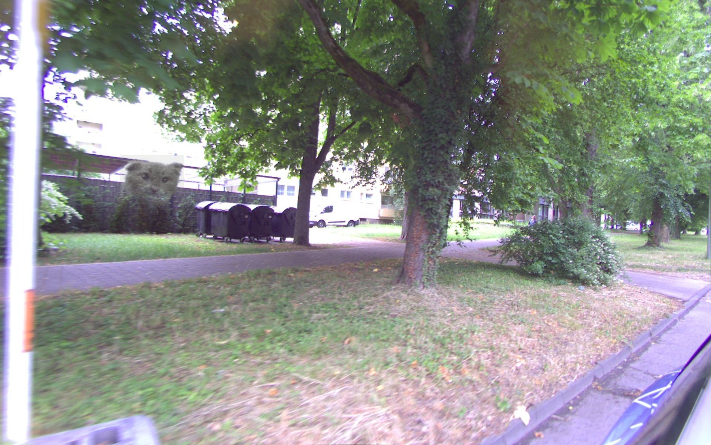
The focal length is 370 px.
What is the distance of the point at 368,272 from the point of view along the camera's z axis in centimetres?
812

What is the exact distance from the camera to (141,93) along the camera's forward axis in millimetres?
2920

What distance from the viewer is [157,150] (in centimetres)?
5291

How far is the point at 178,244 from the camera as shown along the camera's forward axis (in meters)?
11.5

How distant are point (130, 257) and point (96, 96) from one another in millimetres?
6817

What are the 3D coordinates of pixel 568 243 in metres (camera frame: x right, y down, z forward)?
(5.13, 0.58, 8.67)

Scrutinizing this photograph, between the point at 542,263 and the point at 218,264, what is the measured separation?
738 centimetres

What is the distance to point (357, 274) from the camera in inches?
303

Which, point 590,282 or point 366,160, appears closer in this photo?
point 590,282

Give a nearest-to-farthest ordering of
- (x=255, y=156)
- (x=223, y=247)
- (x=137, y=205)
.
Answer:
1. (x=223, y=247)
2. (x=255, y=156)
3. (x=137, y=205)

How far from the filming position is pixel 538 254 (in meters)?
8.89

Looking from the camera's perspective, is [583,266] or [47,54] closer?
[47,54]

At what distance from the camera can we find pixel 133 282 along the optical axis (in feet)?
19.2

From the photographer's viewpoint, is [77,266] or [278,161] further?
[278,161]

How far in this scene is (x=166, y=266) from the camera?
772 centimetres

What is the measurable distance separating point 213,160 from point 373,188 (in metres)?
5.73

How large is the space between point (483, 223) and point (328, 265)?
136 feet

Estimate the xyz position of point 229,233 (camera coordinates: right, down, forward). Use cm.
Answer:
(-440, 51, 1335)

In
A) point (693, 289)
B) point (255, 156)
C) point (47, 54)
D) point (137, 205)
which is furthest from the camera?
point (137, 205)

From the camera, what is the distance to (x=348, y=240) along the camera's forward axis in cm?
1772

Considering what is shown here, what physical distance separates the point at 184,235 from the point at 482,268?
11.5m

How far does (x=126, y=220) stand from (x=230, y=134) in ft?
18.8

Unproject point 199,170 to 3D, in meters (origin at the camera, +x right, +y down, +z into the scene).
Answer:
(-4.99, -1.53, 12.11)
